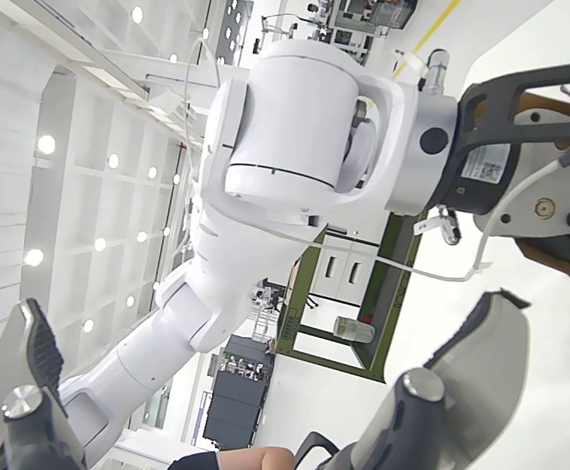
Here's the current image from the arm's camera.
Distance from camera: which is greater, the point at [557, 432] or the point at [115, 125]? Answer in a sentence.
Of the point at [557, 432] and the point at [115, 125], the one sitting further away is the point at [115, 125].
Depth of the point at [167, 243] from the viewer in feet? Answer in a sentence.
The picture puts the point at [167, 243] at a depth of 23.0 feet.
Can you tell if the point at [328, 214] is closer to the camera than the point at [140, 247]?
Yes.
Please tell me the depth of the point at [441, 16] as seen from the camera. (in feet) Answer in a sentence.
Judging by eye, the point at [441, 16] is 10.1 feet from the camera.
Say the depth of the point at [485, 186]. (in feet) Answer in a sentence.
The distance from the camera to the point at [485, 186] is 0.7 feet.
Distance, the point at [557, 432] to the point at [485, 186] in feet? Answer in a sentence.
Measured point to point, the point at [557, 432] and the point at [485, 186] are 0.8 feet apart.
